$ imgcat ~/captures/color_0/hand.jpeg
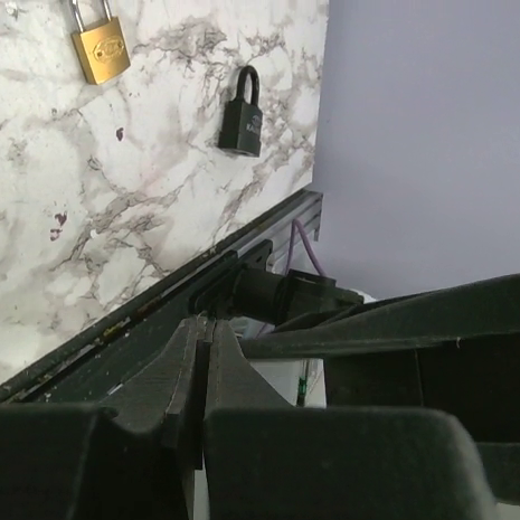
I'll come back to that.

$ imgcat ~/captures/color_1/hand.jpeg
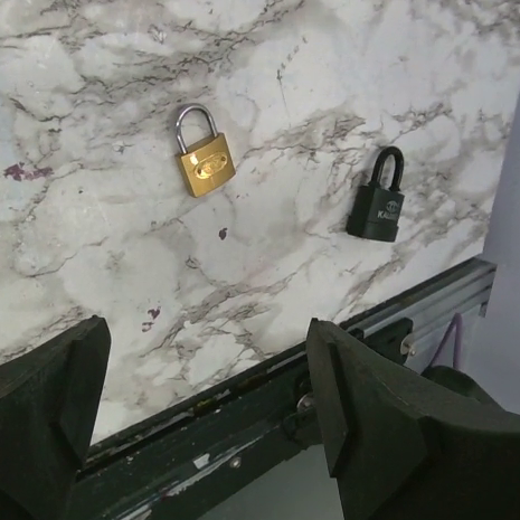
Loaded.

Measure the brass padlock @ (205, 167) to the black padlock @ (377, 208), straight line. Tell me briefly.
~0.189 m
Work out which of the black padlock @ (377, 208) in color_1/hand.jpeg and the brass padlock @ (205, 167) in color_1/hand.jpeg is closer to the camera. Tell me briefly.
The brass padlock is in front.
